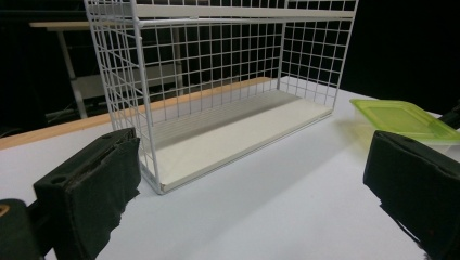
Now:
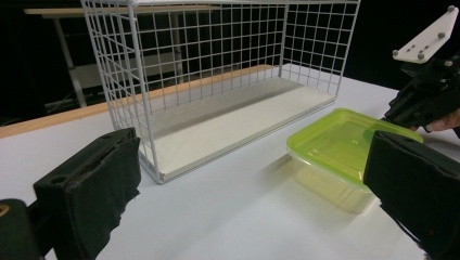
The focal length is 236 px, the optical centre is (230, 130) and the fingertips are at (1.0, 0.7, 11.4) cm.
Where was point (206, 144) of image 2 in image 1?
[206, 155]
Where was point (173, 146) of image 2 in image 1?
[173, 157]
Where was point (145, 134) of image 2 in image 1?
[147, 145]
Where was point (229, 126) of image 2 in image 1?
[229, 137]
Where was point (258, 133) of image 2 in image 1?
[258, 144]
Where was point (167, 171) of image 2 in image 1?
[168, 182]
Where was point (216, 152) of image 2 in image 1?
[216, 163]
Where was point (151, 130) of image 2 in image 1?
[152, 141]
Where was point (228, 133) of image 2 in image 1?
[228, 144]
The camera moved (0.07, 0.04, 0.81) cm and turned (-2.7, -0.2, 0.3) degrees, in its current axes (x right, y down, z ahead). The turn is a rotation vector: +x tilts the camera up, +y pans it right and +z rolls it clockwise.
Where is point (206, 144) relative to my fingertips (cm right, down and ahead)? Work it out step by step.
In image 1: (206, 155)
Lens distortion: small
Corrected for the turn = (206, 155) rotated by (2.7, 0.2, -0.3) degrees = (207, 144)
Shift in x = 207 − 206 = 1 px, too small to triangulate
Depth ≈ 32.6 cm
Right of the camera = (x − centre x) × depth / focal length = (206 − 230) × 32.6 / 236 = -3.3 cm
Down from the camera = (y − centre y) × depth / focal length = (144 − 130) × 32.6 / 236 = 1.9 cm
From the fingertips = (right, down, depth) − fingertips = (-3.3, 1.9, 32.6) − (1.0, 0.7, 11.4) = (-4.3, 1.2, 21.2) cm
Would the fingertips close on that exact spot? no
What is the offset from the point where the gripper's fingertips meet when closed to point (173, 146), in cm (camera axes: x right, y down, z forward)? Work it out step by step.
In image 1: (173, 157)
Lens distortion: small
Corrected for the turn = (173, 157) rotated by (2.7, 0.2, -0.3) degrees = (174, 146)
Shift in x = 174 − 173 = 1 px, too small to triangulate
Depth ≈ 31.8 cm
Right of the camera = (x − centre x) × depth / focal length = (173 − 230) × 31.8 / 236 = -7.7 cm
Down from the camera = (y − centre y) × depth / focal length = (146 − 130) × 31.8 / 236 = 2.2 cm
From the fingertips = (right, down, depth) − fingertips = (-7.7, 2.2, 31.8) − (1.0, 0.7, 11.4) = (-8.7, 1.5, 20.4) cm
Would the fingertips close on that exact spot? no
